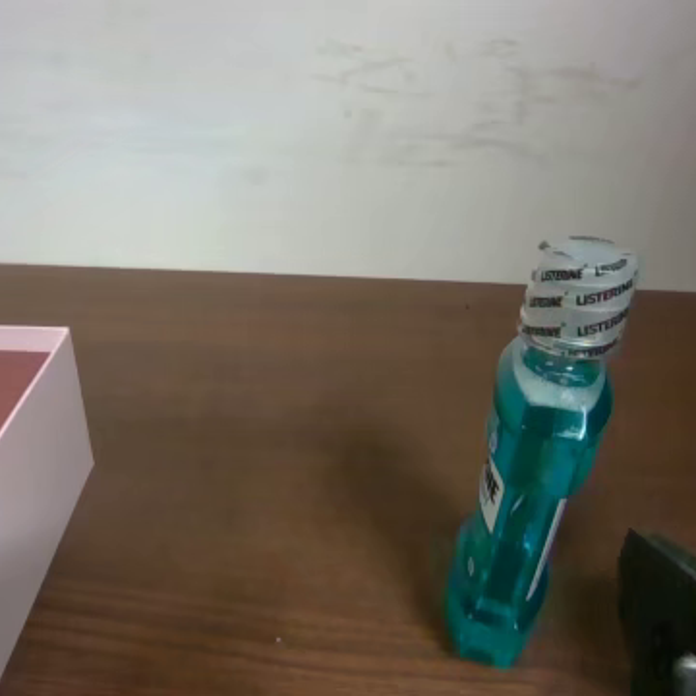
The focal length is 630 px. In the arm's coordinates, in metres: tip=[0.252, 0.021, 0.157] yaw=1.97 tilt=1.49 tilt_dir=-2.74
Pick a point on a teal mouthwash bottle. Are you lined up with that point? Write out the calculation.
Teal mouthwash bottle: pixel (536, 482)
Where the gripper would land if it went straight down: below the picture
Gap right in the picture ≈ 0.089 m
Gap up in the picture ≈ 0.096 m
Picture right, in the arm's axes = (cos(yaw), sin(yaw)) = (cos(1.97), sin(1.97)) = (-0.389, 0.921)
Picture up, in the arm's axes = (-sin(yaw), cos(yaw)) = (-0.921, -0.389)
Move = gap right × picture right + gap up × picture up = 0.089 × (-0.389, 0.921) + 0.096 × (-0.921, -0.389) = (-0.123, 0.045) m
Goal = tip + move = (0.252, 0.021) + (-0.123, 0.045) = (0.129, 0.066) m
Distance to move = √((-0.123)² + 0.045²) = 0.131 m
Lined up (within 0.02 m)? 0.131 ≥ 0.02, so no
